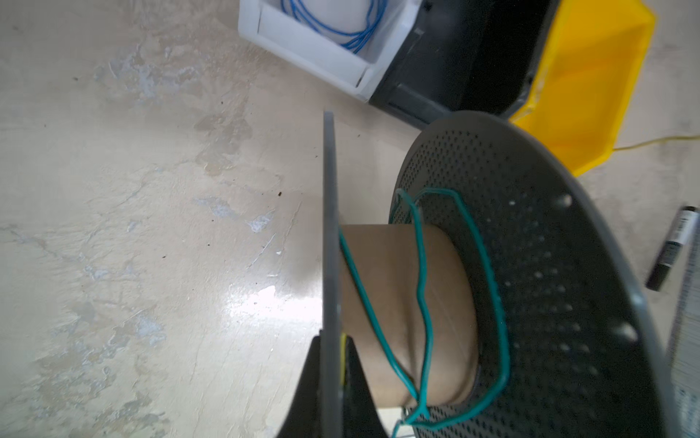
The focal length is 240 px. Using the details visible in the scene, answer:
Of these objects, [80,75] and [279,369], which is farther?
[279,369]

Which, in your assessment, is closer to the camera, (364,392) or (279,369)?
(364,392)

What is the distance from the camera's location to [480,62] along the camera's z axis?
27.3cm

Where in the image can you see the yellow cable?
[343, 356]

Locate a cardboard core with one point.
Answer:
[398, 303]

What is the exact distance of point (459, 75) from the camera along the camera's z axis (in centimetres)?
27.9

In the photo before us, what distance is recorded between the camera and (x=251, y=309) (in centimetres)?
25.0

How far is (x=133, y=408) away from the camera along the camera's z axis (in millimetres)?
232

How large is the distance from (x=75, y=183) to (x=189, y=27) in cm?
15.7

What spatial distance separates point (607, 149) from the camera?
247 millimetres

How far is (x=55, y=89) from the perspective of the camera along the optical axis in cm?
19.4

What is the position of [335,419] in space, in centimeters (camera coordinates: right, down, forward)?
(0.0, 4.4, 5.5)

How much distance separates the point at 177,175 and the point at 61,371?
18.9 cm

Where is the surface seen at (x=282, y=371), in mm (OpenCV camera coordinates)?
(-58, 161, 265)

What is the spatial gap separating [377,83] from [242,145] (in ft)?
0.44

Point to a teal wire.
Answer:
(423, 303)

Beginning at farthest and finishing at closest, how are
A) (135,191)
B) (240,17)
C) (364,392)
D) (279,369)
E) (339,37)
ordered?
(279,369), (339,37), (135,191), (240,17), (364,392)

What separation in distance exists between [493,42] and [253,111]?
26.5 centimetres

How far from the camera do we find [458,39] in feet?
0.90

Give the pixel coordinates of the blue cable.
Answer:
(356, 33)

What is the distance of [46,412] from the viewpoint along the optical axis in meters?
0.21
